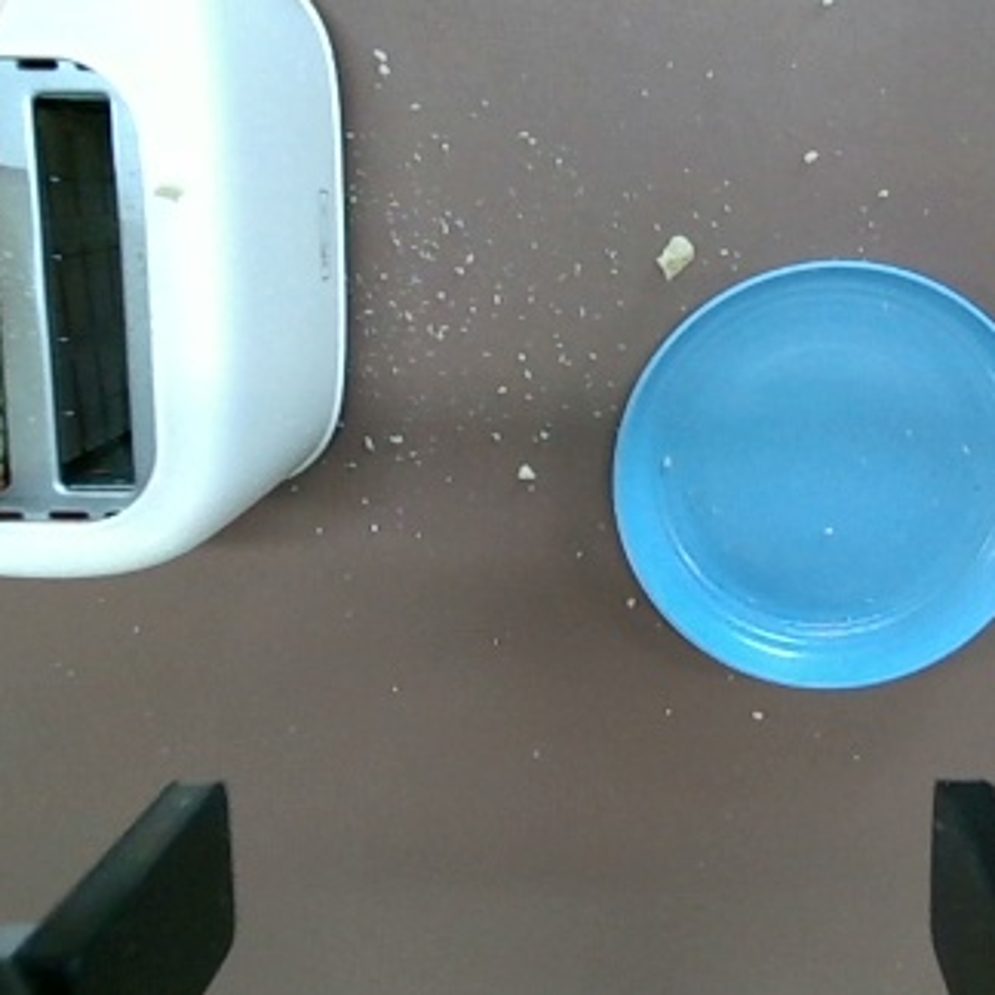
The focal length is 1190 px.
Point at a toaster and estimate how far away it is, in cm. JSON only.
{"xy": [136, 75], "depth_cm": 36.7}
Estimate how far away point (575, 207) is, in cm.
53.7
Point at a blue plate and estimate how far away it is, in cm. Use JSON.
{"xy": [830, 489], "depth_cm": 55.3}
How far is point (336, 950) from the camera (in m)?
0.59
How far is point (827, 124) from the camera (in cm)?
53.2
